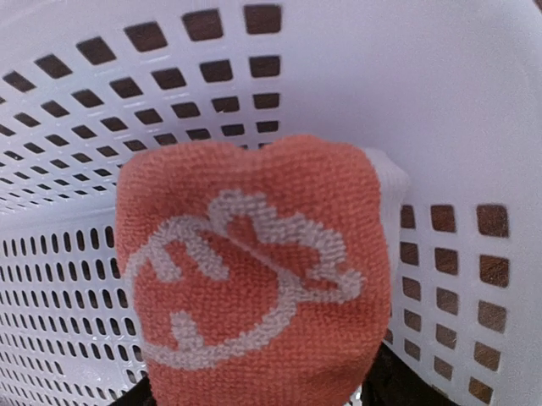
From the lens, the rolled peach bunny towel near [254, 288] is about 57mm away.
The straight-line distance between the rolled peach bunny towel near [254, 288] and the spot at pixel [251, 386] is 22mm.
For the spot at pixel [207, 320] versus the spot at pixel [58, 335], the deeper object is the spot at pixel [58, 335].
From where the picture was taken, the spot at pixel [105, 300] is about 130mm away.
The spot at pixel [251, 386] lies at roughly 51mm from the camera.
